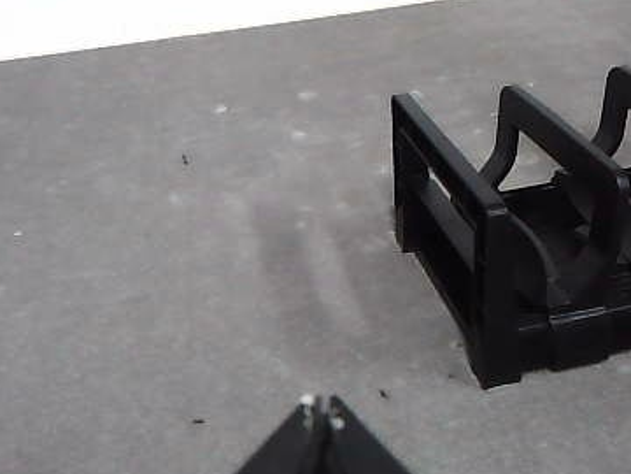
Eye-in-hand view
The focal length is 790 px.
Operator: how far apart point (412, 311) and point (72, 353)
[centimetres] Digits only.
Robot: 15.3
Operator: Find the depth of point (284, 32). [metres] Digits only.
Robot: 0.747
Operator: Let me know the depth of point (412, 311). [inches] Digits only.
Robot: 14.0
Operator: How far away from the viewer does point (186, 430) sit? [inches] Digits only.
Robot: 12.0
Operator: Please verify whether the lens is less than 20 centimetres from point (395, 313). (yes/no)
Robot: no
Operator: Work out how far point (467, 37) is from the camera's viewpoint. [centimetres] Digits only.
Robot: 68.6
